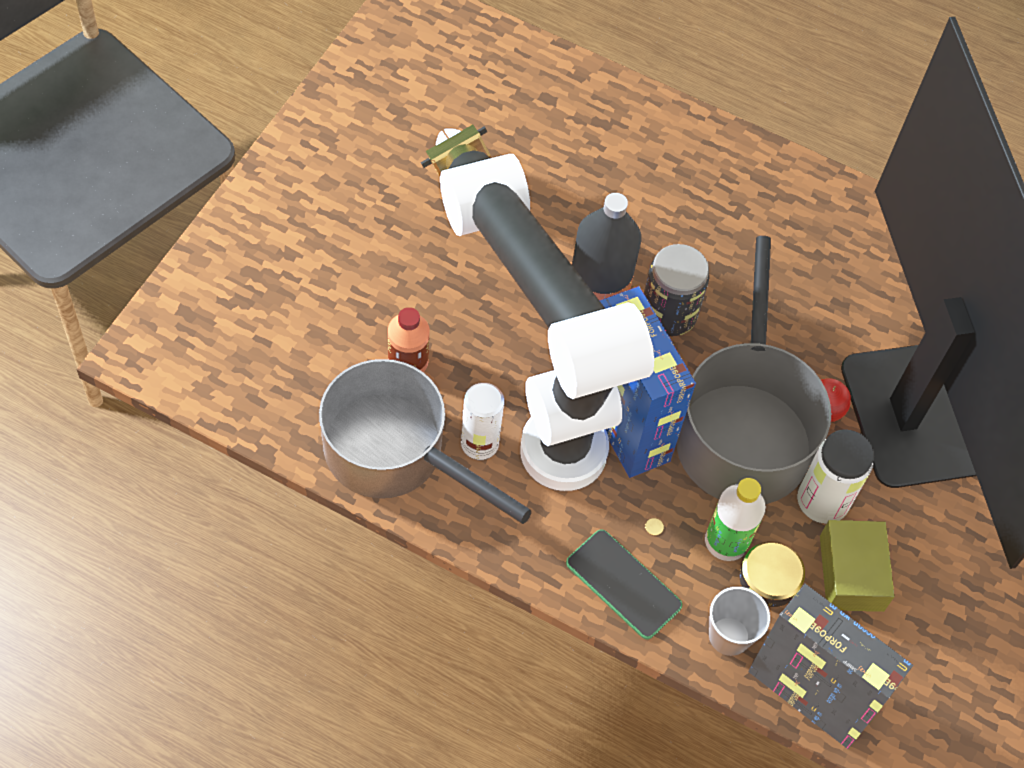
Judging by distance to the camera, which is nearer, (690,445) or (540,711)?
(690,445)

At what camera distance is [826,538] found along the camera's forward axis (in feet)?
7.427

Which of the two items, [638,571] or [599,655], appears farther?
[599,655]

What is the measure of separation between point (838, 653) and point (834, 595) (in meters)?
0.217

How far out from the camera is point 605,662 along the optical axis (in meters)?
3.053

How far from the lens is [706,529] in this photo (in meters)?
2.297

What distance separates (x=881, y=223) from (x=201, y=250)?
1.044m

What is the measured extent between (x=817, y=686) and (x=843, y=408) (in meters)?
0.447

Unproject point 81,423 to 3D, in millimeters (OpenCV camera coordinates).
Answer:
(-839, 77, 3225)

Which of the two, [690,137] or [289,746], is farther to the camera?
[289,746]

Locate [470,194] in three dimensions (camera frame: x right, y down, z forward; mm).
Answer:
(-57, -262, 2285)

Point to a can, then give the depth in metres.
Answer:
(772, 572), 2.233 metres

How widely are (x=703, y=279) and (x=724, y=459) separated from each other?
28.0 centimetres

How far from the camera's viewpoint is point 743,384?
2.405m

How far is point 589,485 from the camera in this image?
2.319 metres

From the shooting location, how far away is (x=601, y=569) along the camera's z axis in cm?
224.9

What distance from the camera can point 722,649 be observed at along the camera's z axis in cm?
218.9

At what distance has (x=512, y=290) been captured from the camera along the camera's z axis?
8.103ft

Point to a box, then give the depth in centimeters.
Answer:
(857, 565), 222.4 centimeters
